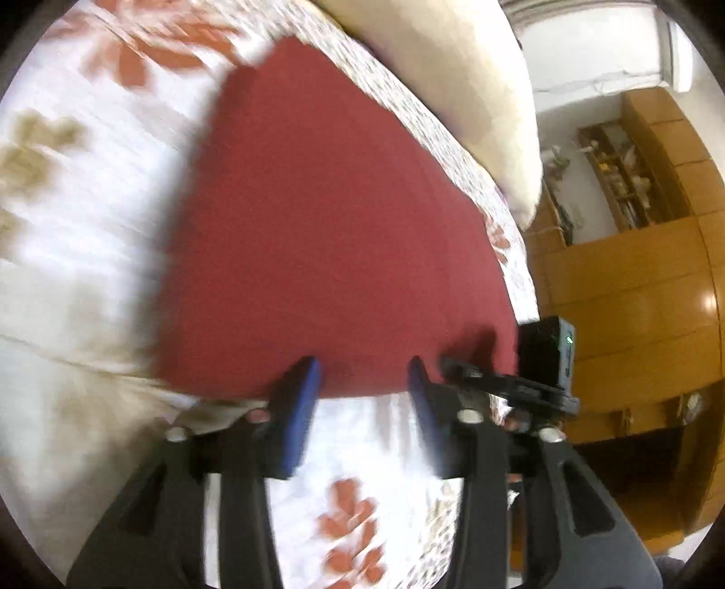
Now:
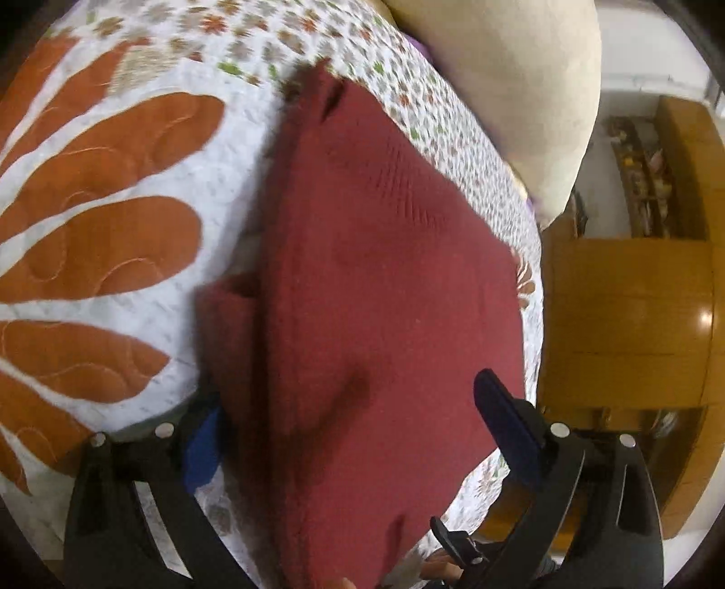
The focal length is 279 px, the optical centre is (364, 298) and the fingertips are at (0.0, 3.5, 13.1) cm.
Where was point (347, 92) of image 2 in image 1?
[305, 48]
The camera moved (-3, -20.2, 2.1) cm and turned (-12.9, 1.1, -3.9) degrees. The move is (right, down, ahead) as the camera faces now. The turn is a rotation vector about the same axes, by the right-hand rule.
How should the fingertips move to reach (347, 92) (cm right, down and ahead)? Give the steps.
Match in image 1: (305, 48)
Lens distortion: too large to triangulate
Depth ~ 11.6 cm
Right of the camera ~ -0.9 cm
Down from the camera ~ -10.7 cm
Offset = (right, down, depth) - fingertips = (-0.9, -10.7, 11.6) - (0.0, 3.5, 13.1) = (-0.9, -14.2, -1.5) cm
Between the fingers? no
